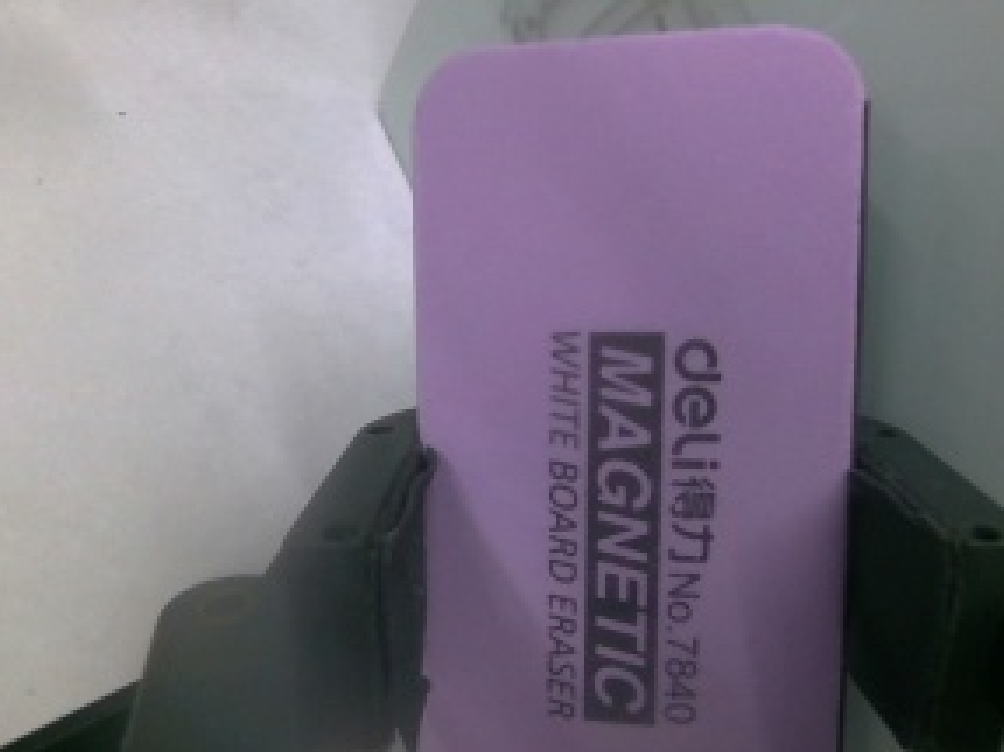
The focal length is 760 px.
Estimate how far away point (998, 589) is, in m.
0.068
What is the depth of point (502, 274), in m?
0.082
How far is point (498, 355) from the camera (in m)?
0.084
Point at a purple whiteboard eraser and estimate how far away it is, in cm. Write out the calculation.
Position in the image: (634, 166)
Edges: (425, 433), (848, 433)
Size in the image = 848 - 425 = 423 px
True size ≈ 4.7 cm
Depth = focal length · true size / size in the image = 760 · 4.7 / 423 = 8.4 cm
